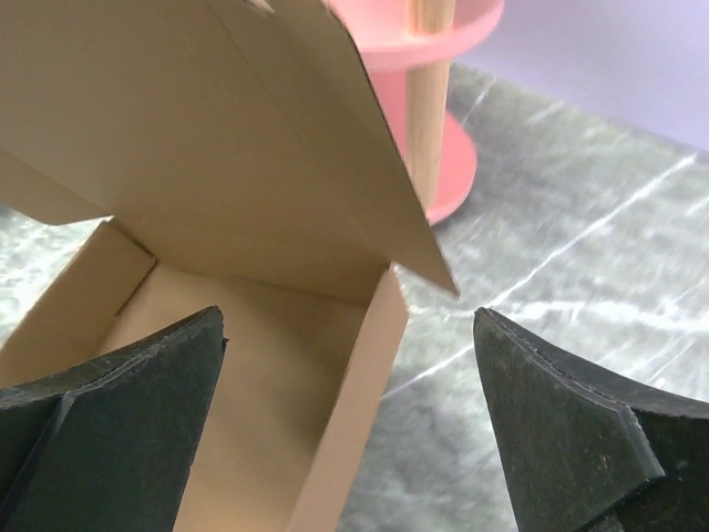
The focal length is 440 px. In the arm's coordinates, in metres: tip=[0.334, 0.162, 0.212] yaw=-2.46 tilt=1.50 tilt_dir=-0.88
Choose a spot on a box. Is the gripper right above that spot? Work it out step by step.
Box: pixel (215, 124)
Where the gripper would land: (379, 452)
Offset right in the image ≈ -0.053 m
Offset up in the image ≈ 0.076 m
Image right, in the arm's axes = (cos(yaw), sin(yaw)) = (cos(-2.46), sin(-2.46)) = (-0.777, -0.630)
Image up, in the arm's axes = (-sin(yaw), cos(yaw)) = (0.630, -0.777)
Move = offset right × image right + offset up × image up = -0.053 × (-0.777, -0.630) + 0.076 × (0.630, -0.777) = (0.089, -0.026) m
Target = tip + move = (0.334, 0.162) + (0.089, -0.026) = (0.423, 0.136) m
Distance to move = √(0.089² + (-0.026)²) = 0.093 m
Lined up (within 0.02 m)? 0.093 ≥ 0.02, so no
